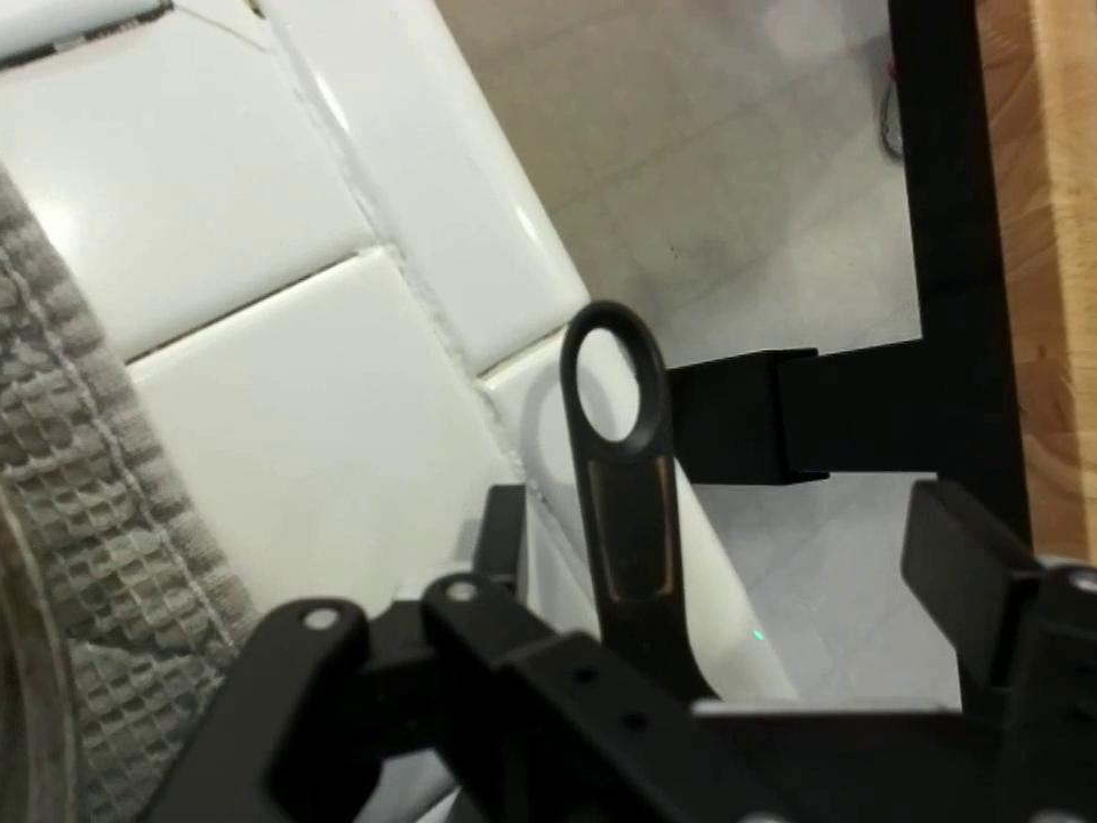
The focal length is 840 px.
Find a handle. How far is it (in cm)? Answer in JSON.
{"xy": [622, 466], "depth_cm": 18.2}
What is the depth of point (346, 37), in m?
0.184
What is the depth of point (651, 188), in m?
1.362
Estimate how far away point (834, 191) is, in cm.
155.4
